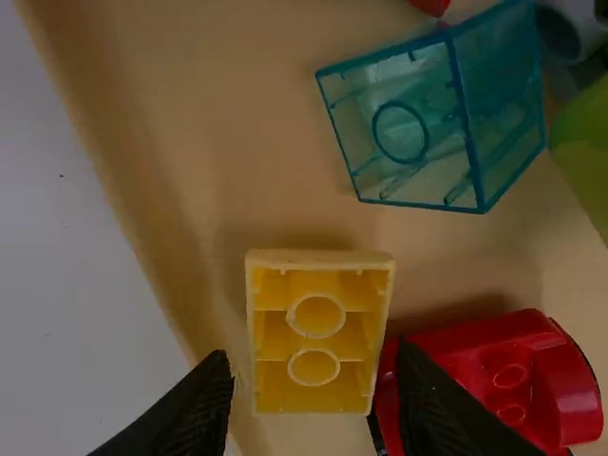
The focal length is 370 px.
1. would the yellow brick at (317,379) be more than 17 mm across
Yes.
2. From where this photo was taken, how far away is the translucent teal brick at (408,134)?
74 mm from the camera.
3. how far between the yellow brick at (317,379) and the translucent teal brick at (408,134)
The distance is about 62 mm.
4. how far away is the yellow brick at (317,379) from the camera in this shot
It's roughly 92 mm from the lens.
